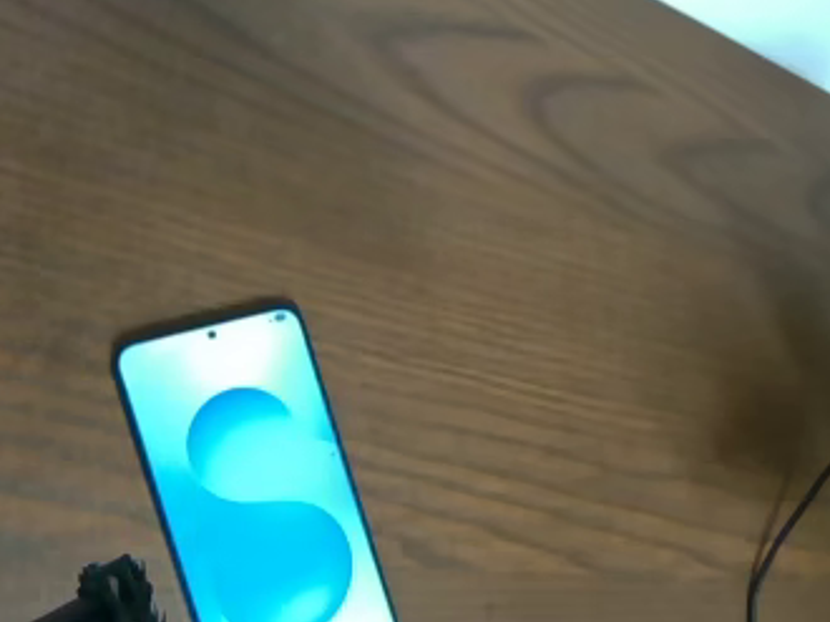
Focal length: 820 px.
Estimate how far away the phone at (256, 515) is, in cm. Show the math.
Actual size ≈ 7.3 cm
Endpoints: (169, 543), (354, 485)
Size in the image = √((354 - 169)² + (543 - 485)²) = 194 px
Distance = focal length · actual size / size in the image = 820 · 7.3 / 194 = 30.9 cm
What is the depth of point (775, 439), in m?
0.51
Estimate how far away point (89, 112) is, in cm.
31.4
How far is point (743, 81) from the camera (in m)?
0.55
